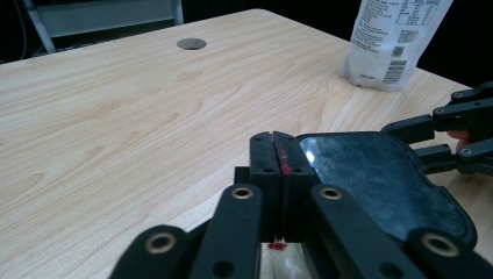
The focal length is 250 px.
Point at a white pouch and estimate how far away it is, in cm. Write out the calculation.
Position in the image: (395, 24)
Edges: (354, 26), (423, 49)
Span in pixels = √((423 − 354)² + (49 − 26)²) = 73 px
Physical span ≈ 9.1 cm
Distance from the camera = focal length × physical span / span in pixels = 250 × 9.1 / 73 = 31.2 cm
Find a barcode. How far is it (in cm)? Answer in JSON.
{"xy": [398, 64], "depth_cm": 32.5}
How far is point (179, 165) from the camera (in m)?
0.233
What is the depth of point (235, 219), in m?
0.061
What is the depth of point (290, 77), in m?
0.365
